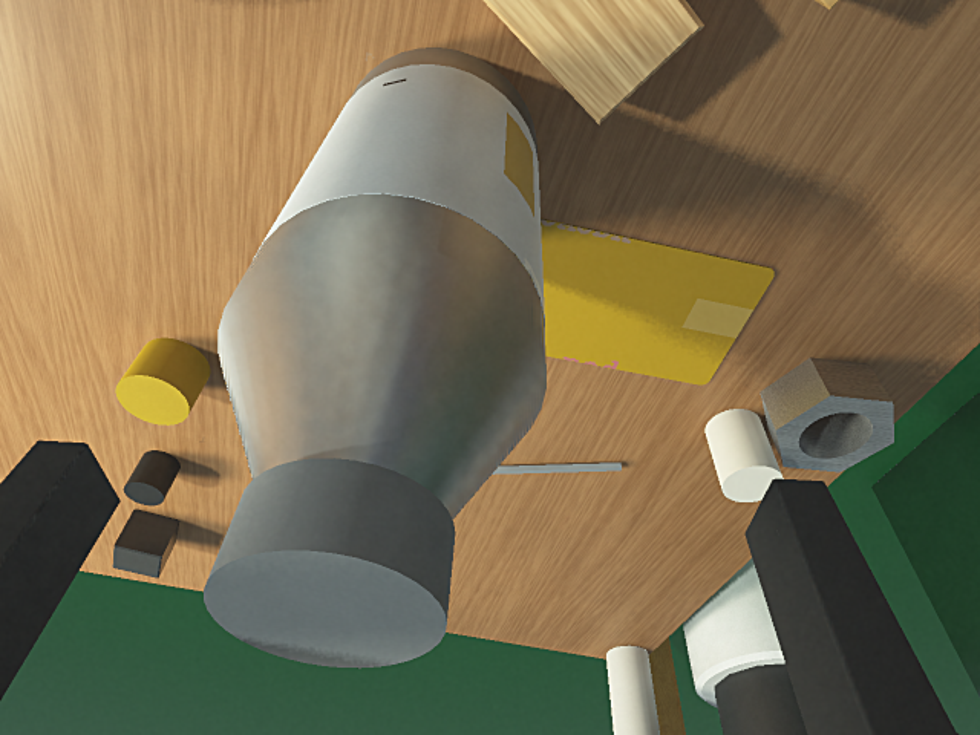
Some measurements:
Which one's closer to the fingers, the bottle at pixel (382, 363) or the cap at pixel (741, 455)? the bottle
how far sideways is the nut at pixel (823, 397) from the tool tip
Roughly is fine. right: 121 mm
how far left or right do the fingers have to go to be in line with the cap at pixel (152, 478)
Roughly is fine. left: 140 mm
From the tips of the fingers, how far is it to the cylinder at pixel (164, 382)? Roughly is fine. 160 mm
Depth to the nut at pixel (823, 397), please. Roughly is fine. 216 mm
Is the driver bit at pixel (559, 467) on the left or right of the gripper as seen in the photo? right
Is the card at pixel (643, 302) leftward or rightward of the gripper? right
